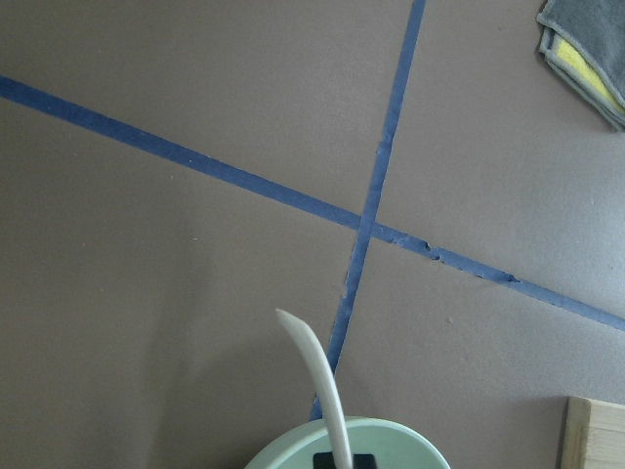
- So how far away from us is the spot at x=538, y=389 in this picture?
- The camera is separated from the spot at x=538, y=389 by 33.9 cm.
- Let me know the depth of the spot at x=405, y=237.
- The depth of the spot at x=405, y=237 is 30.0 cm.
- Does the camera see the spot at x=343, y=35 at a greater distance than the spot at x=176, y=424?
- Yes
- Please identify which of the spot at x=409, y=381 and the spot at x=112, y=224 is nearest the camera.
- Depth-wise, of the spot at x=409, y=381 and the spot at x=112, y=224, the nearer is the spot at x=112, y=224.
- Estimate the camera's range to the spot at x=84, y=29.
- Looking through the camera, the spot at x=84, y=29 is about 23.1 cm away.
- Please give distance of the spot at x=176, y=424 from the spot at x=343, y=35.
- The spot at x=176, y=424 and the spot at x=343, y=35 are 25.0 cm apart.
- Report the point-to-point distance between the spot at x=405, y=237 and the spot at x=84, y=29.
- Straight-line distance, the spot at x=405, y=237 to the spot at x=84, y=29: 21.8 cm.
